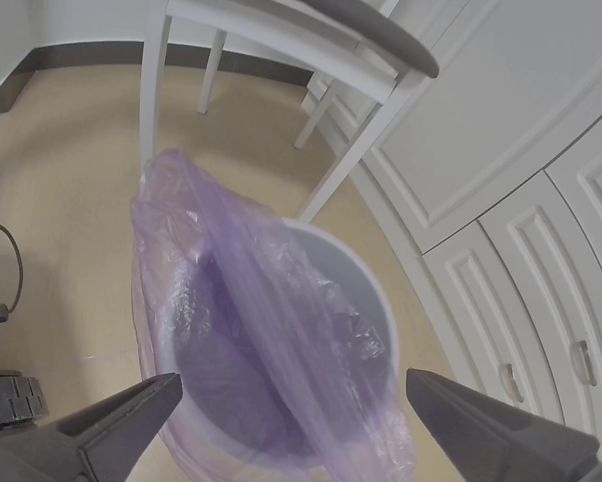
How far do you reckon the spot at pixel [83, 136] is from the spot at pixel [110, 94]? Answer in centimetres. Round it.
About 23 cm.

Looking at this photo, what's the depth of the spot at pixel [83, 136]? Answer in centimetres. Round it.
About 45 cm.

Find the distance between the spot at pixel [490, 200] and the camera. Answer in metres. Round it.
About 0.47 m.

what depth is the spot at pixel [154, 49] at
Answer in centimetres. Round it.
About 25 cm.

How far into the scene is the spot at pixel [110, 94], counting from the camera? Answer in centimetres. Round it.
About 57 cm.

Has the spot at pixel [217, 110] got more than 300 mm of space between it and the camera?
Yes.

